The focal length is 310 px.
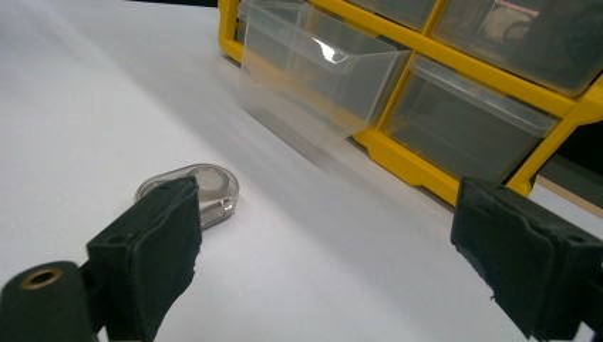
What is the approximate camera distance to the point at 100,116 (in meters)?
0.25

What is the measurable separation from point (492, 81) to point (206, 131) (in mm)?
233

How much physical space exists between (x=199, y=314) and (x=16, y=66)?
288mm

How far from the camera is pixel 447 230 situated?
255 mm

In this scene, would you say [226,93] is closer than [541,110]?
No

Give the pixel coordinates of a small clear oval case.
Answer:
(206, 187)

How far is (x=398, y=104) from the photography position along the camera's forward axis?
11.51 inches

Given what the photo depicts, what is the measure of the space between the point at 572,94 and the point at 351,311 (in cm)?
20.8

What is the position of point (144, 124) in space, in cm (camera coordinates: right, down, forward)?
(-13.0, -3.8, 25.5)

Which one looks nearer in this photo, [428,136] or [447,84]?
[447,84]

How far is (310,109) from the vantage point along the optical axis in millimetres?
250

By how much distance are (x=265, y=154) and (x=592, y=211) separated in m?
0.41

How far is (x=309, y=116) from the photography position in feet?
0.83

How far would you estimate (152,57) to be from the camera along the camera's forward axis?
36.2 centimetres

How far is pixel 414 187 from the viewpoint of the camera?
29.4 centimetres

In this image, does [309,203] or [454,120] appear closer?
[309,203]

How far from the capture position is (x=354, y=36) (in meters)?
0.28

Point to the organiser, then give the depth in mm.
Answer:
(443, 163), 279 mm

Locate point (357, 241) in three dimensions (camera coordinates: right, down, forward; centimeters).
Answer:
(4.0, 4.9, 21.6)
